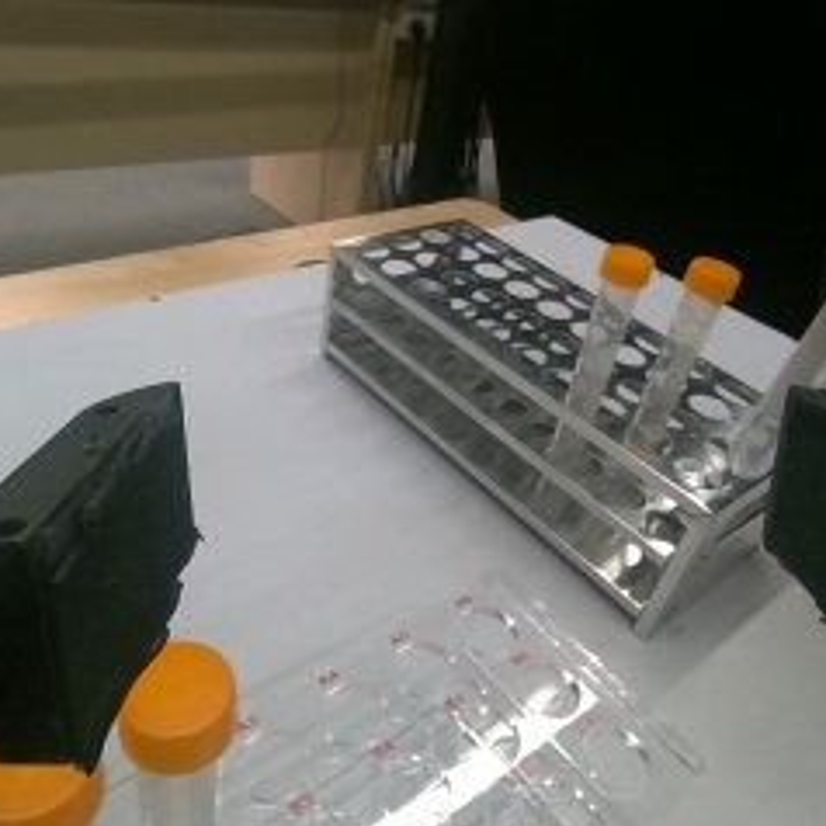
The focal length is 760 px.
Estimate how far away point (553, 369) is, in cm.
33.8
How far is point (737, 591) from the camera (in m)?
0.34
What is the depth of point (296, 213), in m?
2.19
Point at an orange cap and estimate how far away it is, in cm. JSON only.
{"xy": [178, 709], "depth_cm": 13.0}
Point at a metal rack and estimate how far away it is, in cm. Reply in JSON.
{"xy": [456, 321], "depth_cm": 36.4}
